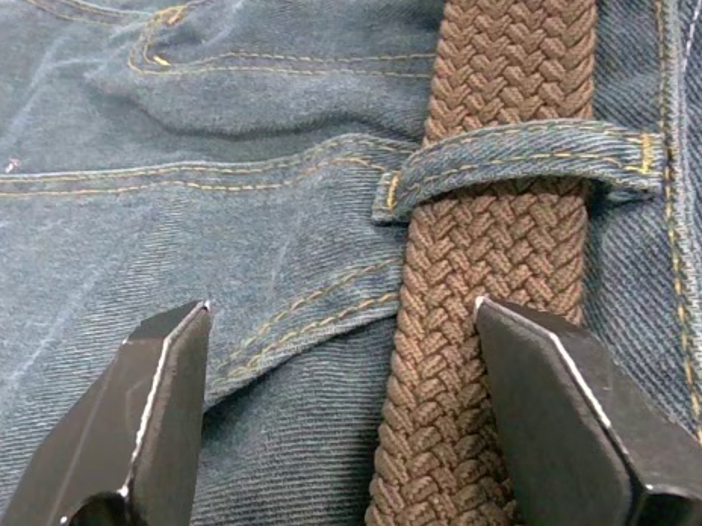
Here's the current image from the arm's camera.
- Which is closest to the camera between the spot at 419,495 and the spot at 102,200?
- The spot at 419,495
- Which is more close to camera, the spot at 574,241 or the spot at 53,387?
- The spot at 574,241
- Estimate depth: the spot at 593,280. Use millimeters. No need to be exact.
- 106 millimeters
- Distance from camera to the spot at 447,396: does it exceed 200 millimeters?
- No
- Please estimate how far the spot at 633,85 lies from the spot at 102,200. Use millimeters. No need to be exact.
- 139 millimeters
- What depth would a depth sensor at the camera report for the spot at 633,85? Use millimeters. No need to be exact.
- 121 millimeters
